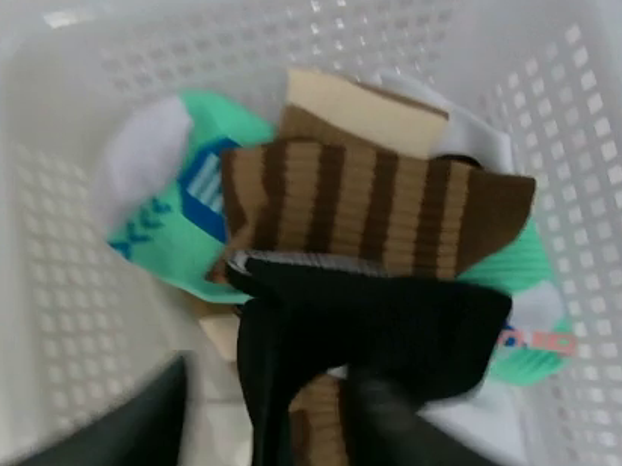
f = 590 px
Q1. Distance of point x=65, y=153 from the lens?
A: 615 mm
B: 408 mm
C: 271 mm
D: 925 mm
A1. C

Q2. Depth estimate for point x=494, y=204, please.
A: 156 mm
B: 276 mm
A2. B

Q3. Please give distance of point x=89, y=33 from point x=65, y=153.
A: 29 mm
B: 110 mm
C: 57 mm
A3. C

